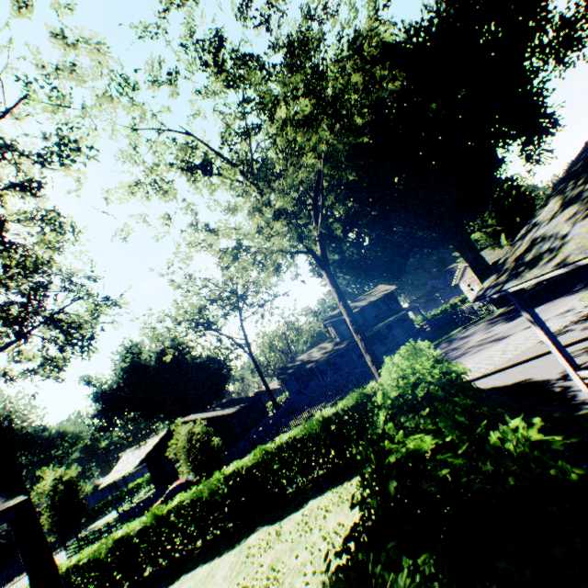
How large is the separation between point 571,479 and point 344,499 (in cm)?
991

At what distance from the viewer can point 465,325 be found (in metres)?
29.6

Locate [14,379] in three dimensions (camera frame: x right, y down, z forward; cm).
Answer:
(-1348, 414, 1416)

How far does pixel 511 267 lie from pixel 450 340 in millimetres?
23482

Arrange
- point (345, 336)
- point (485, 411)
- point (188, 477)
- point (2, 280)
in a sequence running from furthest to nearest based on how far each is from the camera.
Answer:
point (345, 336) → point (188, 477) → point (2, 280) → point (485, 411)

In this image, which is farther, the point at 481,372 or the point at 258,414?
the point at 258,414

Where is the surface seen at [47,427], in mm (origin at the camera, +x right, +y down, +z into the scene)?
(-60045, 32539, 71562)

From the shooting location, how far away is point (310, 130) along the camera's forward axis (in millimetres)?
19625

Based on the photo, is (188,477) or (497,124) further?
(497,124)

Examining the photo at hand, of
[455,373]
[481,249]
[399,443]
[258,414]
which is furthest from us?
[481,249]

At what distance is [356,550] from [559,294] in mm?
26330

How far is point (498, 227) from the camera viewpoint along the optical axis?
1708 inches

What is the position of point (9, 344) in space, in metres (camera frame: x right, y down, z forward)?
(-10.78, 1.90, 11.14)

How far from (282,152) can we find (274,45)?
465 centimetres

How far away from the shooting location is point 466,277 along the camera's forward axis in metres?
47.7

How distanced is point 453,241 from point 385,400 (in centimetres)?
3205

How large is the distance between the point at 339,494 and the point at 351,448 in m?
3.60

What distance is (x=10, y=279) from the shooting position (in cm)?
1381

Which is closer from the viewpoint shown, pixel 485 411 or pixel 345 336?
pixel 485 411

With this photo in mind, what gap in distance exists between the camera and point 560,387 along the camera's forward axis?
8.99 meters

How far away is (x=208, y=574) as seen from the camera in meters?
10.0

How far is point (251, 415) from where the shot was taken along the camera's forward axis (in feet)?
142

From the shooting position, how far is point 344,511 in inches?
356
